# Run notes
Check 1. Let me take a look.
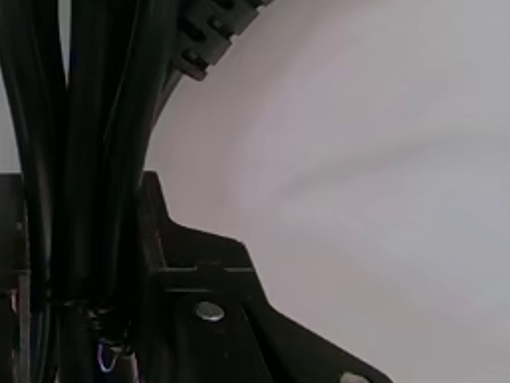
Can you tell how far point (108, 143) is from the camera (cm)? about 14cm
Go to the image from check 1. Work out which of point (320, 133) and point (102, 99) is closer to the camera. point (102, 99)
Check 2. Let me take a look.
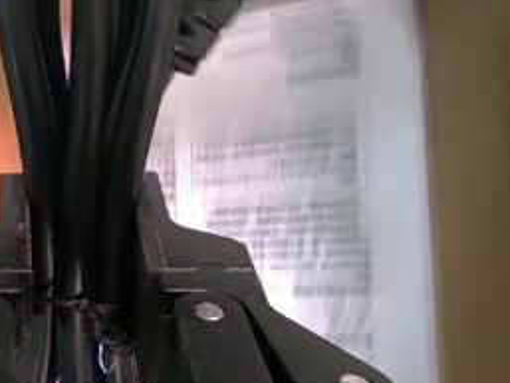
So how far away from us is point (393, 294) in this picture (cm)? about 26cm
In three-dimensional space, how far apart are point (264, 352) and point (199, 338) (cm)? about 1cm
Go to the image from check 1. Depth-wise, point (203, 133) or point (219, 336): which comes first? point (219, 336)
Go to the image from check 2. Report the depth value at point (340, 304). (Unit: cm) about 27cm
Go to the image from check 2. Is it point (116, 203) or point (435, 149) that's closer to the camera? point (116, 203)
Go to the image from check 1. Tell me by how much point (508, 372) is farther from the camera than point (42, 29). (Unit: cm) about 5cm
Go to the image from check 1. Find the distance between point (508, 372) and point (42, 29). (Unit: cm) about 12cm
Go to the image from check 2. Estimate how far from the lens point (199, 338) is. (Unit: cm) about 12cm
